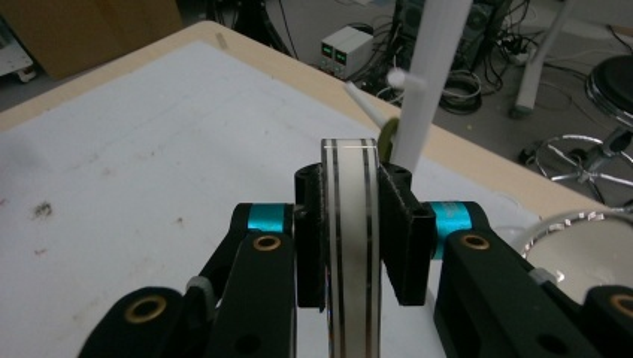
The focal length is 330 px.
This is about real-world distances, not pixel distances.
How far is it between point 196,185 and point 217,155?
49 mm

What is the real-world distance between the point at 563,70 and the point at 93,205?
79.44 inches

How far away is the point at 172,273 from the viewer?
1.004 ft

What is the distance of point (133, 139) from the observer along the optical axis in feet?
1.39

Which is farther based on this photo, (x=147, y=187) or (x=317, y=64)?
(x=317, y=64)

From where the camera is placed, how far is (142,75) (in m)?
0.52

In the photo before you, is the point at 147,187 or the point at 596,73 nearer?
the point at 147,187

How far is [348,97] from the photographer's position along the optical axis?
19.71 inches

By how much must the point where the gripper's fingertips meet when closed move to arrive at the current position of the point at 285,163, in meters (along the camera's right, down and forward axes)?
(-0.045, -0.025, 0.280)

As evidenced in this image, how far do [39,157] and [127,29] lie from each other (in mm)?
1702

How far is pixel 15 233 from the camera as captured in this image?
0.34 meters

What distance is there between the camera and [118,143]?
0.42 metres

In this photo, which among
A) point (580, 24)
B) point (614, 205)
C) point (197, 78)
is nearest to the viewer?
point (197, 78)

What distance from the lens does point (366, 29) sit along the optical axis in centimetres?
187.0

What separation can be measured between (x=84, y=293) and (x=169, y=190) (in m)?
0.13

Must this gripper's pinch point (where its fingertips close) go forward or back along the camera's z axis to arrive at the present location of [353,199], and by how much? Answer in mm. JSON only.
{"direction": "back", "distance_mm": 29}

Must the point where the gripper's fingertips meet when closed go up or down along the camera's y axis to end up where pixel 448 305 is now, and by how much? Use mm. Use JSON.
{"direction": "down", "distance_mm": 21}

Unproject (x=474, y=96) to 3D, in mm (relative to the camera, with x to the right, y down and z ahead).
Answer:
(702, -367, 1437)

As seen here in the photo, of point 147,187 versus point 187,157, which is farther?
point 187,157

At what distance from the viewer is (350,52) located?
1.48 m

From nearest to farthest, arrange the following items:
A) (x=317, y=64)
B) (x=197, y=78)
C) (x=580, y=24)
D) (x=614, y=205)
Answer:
(x=197, y=78), (x=614, y=205), (x=317, y=64), (x=580, y=24)

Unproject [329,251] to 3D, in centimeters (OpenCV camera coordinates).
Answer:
(0.3, 1.9, 8.3)

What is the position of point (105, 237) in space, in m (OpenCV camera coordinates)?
(-0.217, 0.061, 0.332)

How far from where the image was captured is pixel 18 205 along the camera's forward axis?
1.180ft

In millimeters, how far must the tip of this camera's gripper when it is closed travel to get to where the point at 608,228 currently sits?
212

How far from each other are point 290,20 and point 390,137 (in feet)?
6.74

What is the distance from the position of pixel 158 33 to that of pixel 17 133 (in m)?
1.72
